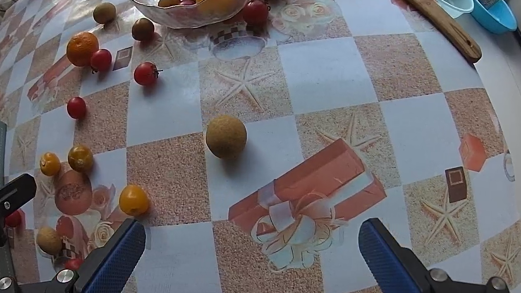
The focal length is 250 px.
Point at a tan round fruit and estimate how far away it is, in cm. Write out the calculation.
Location: (226, 132)
Edge pixels: (226, 115), (226, 158)
Size in pixels = 158 - 115 = 43 px
Real size ≈ 2.8 cm
Distance = focal length · real size / size in pixels = 250 · 2.8 / 43 = 16.3 cm
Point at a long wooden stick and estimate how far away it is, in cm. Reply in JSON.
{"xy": [426, 5], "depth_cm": 17.6}
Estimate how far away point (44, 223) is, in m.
0.178
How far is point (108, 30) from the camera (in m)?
0.231
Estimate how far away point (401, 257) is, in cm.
7.2
